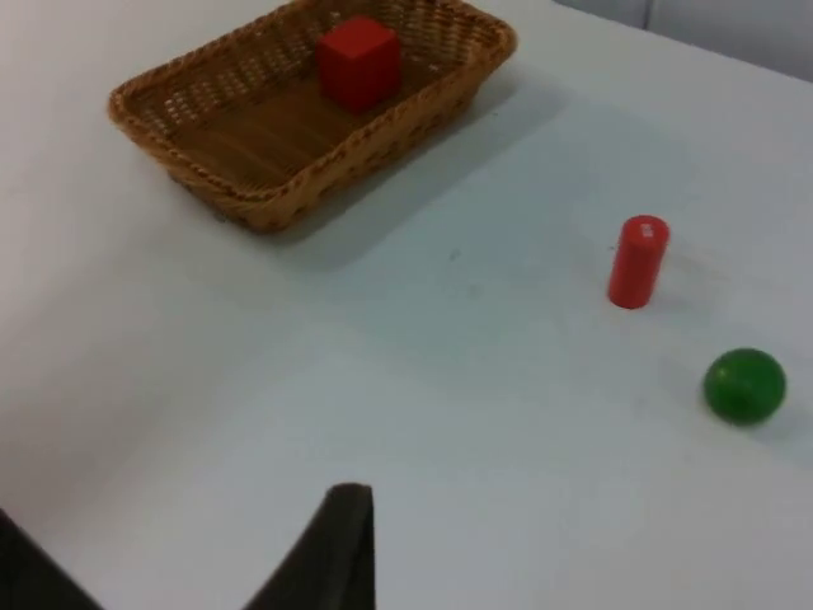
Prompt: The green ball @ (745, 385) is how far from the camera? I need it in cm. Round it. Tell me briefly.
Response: From the lens, the green ball @ (745, 385) is about 43 cm away.

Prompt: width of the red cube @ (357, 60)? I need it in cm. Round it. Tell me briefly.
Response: The width across the red cube @ (357, 60) works out to 7 cm.

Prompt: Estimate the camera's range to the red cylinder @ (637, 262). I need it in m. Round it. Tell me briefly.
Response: The red cylinder @ (637, 262) lies at roughly 0.49 m from the camera.

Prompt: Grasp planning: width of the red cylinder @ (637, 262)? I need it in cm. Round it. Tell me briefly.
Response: The real width of the red cylinder @ (637, 262) is roughly 3 cm.

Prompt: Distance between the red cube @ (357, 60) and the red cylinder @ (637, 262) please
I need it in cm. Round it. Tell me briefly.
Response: The red cylinder @ (637, 262) lies at a distance from the red cube @ (357, 60) of about 28 cm.

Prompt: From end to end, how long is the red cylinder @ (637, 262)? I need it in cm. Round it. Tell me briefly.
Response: The real-world length of the red cylinder @ (637, 262) comes to approximately 6 cm.

